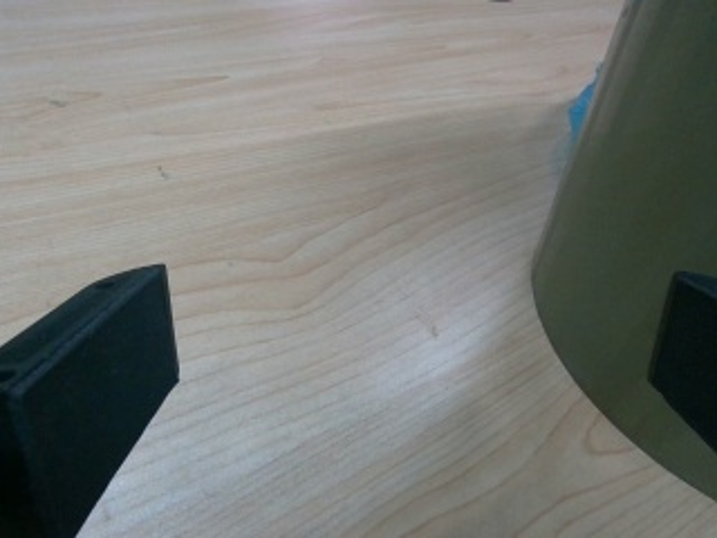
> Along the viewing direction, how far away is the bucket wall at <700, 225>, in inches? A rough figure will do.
Around 4 inches.
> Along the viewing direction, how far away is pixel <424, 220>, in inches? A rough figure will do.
Around 9 inches.
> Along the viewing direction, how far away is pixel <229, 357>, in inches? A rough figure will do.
Around 6 inches.
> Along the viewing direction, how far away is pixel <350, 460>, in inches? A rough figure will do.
Around 6 inches.
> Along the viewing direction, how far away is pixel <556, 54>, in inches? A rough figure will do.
Around 15 inches.
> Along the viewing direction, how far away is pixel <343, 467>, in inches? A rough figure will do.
Around 6 inches.
